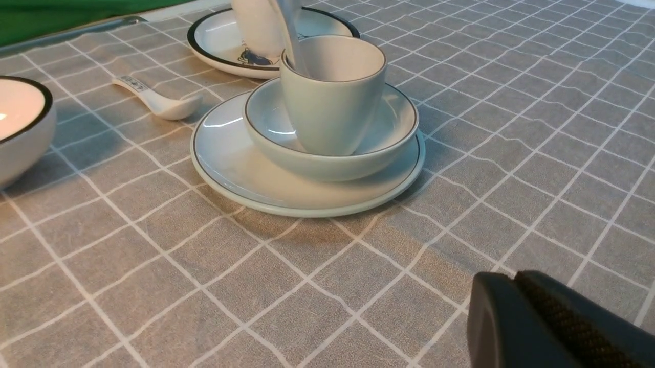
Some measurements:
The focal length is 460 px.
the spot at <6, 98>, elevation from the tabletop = 0.04 m
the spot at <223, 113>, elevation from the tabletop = 0.02 m
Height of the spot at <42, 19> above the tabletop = 0.02 m
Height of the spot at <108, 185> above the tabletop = 0.00 m
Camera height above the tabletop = 0.22 m
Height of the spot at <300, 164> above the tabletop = 0.04 m
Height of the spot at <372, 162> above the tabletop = 0.04 m
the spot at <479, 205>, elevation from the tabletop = 0.00 m
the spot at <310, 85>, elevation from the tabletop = 0.08 m
